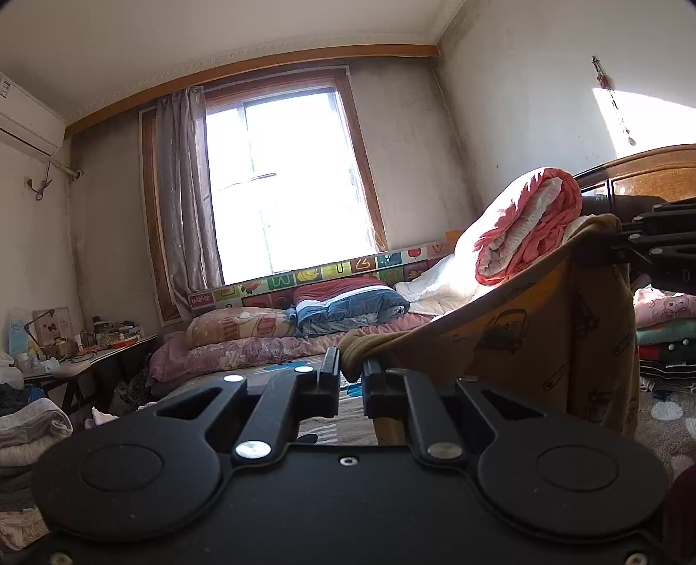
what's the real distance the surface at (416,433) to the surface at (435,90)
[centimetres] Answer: Approximately 261.9 cm.
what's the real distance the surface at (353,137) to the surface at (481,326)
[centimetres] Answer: Approximately 212.0 cm.
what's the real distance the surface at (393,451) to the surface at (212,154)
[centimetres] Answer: Approximately 225.8 cm.
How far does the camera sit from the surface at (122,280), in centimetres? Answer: I'd estimate 182.2 cm.
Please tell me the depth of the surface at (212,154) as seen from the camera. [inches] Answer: Approximately 75.7 in.
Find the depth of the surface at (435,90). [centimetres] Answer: That's 212.1 cm.
